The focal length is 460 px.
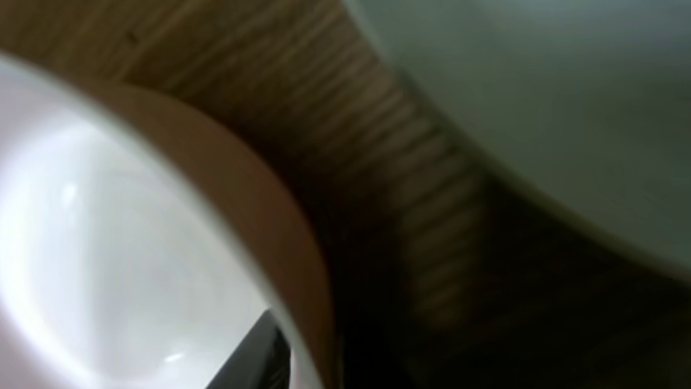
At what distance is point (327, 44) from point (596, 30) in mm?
54

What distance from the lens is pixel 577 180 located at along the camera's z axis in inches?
3.52

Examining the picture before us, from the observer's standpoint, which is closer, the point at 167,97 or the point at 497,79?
the point at 497,79

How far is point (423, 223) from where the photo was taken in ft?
0.331

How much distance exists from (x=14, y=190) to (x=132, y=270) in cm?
4.2

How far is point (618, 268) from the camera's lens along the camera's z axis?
8.9 centimetres

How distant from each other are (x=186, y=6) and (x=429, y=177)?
0.079 metres

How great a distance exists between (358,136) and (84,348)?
101 millimetres

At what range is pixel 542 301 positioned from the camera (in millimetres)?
94

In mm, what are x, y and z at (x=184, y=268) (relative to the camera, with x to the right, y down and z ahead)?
(-41, 19, 115)

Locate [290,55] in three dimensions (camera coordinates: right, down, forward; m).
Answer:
(-0.013, -0.034, 0.108)

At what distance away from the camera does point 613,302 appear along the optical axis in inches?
3.53

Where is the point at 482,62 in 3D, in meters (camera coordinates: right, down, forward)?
(0.027, -0.027, 0.093)

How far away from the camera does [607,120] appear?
8.6 cm

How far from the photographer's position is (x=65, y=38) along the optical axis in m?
0.136

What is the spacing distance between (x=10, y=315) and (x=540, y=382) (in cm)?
14.3

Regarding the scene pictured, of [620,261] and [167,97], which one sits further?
[167,97]

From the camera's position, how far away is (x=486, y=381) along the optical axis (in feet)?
0.329

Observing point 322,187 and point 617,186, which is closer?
point 617,186

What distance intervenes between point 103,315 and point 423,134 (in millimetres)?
102

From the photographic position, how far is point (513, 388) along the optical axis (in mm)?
98
